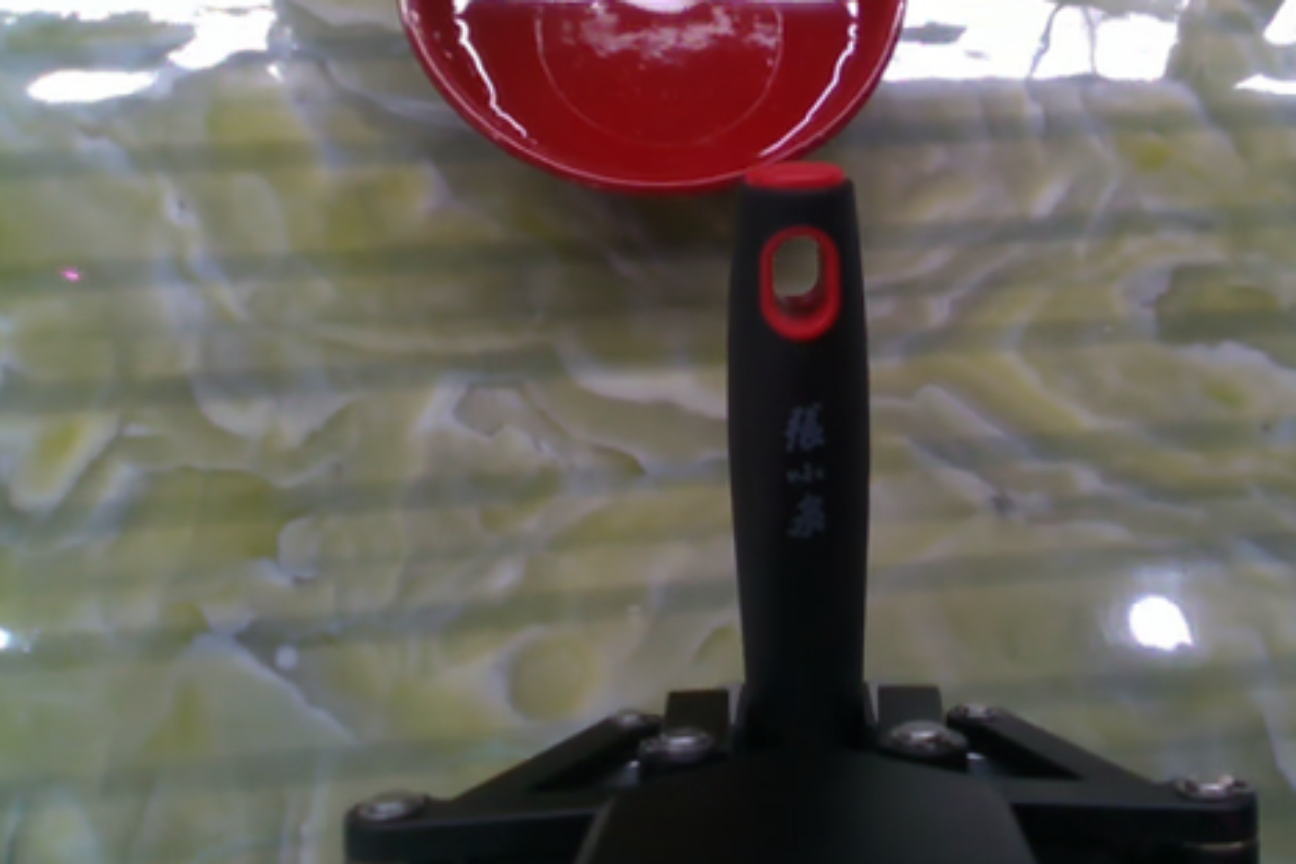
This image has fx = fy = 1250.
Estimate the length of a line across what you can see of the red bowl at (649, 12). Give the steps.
True span ~ 15.3 cm
Edge pixels: (408, 33), (895, 33)
Apparent span = 895 - 408 = 487 px
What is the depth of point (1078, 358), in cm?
43.7
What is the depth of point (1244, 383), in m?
0.44
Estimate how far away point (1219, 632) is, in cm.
41.5
